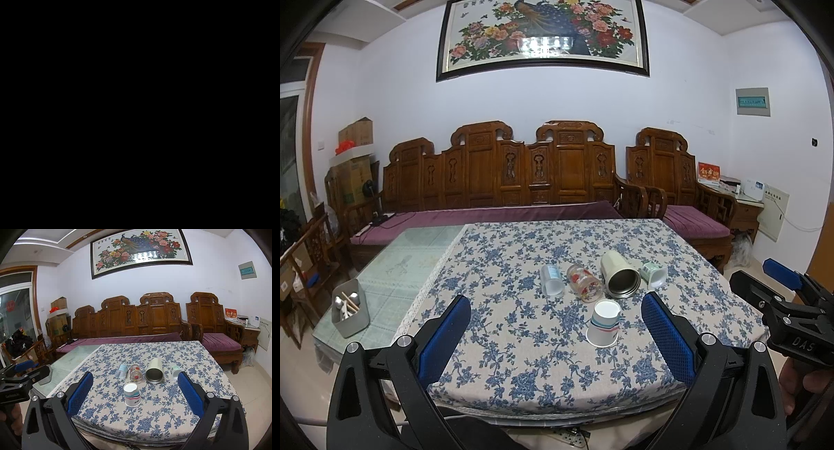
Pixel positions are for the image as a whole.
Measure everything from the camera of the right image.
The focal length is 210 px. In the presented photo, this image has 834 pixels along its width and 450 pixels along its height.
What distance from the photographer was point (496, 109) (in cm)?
142.5

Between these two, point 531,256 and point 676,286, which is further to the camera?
point 531,256

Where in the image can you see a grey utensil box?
(350, 313)

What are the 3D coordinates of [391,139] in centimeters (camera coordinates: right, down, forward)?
(-157.1, -91.1, 140.9)

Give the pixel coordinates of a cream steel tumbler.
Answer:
(618, 275)

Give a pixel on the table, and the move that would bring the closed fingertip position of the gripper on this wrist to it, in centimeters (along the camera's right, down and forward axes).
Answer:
[501, 363], offset (-10.6, 21.6, 22.1)

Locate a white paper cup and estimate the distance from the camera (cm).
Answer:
[604, 328], 37.0 cm

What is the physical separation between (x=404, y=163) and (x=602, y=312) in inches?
77.89

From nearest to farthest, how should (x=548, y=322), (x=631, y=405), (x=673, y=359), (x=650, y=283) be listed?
(x=673, y=359) < (x=631, y=405) < (x=548, y=322) < (x=650, y=283)

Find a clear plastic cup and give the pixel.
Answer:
(550, 280)

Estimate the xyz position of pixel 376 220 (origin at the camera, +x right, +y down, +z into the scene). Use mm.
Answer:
(-1508, -123, 1311)

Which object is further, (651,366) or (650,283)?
(650,283)

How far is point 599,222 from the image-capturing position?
0.988 m

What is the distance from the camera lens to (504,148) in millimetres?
1519

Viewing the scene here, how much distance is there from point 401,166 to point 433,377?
206.5 centimetres

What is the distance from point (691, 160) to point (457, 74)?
2162 mm

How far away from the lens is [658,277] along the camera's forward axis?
0.547 metres

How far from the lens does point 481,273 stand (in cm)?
62.5

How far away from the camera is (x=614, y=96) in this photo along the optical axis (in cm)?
141.0

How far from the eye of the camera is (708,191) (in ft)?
4.626

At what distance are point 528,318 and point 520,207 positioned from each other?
115.0 centimetres

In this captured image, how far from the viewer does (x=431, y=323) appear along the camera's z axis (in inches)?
3.11

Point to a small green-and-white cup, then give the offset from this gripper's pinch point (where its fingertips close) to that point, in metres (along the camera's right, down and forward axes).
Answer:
(654,274), offset (0.272, 0.074, 0.410)
